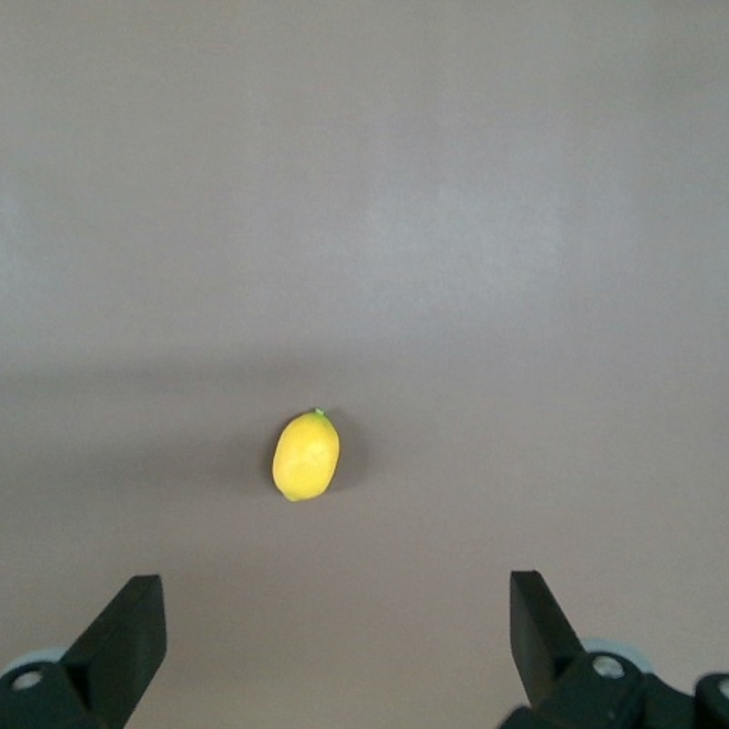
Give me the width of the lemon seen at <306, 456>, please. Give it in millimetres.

around 63 mm

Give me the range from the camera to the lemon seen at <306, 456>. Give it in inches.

around 22 in

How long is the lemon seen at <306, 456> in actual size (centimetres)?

around 9 cm

